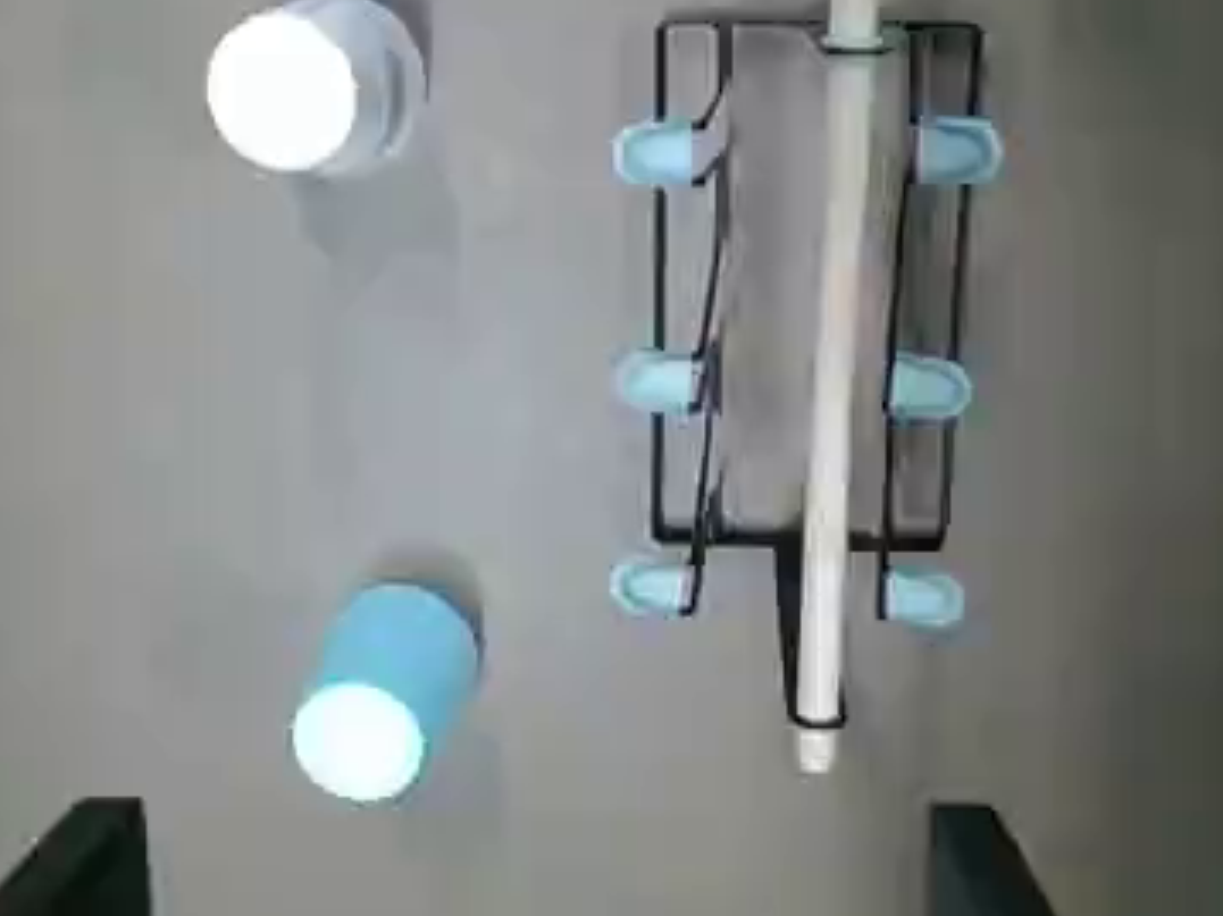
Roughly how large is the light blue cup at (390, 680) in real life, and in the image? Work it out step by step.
Real size ≈ 10.1 cm
Edges: (335, 791), (434, 593)
Size in the image = √((434 - 335)² + (791 - 593)²) = 221 px
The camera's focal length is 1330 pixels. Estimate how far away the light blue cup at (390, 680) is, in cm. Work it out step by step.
Depth = focal length × real size / size in the image = 1330 × 10.1 / 221 = 60.8 cm
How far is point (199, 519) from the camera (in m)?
0.626
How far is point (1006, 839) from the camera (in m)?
0.128
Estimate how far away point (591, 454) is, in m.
0.604
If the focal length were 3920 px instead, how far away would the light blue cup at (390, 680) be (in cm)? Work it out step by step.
Depth = focal length × real size / size in the image = 3920 × 10.1 / 221 = 179.1 cm
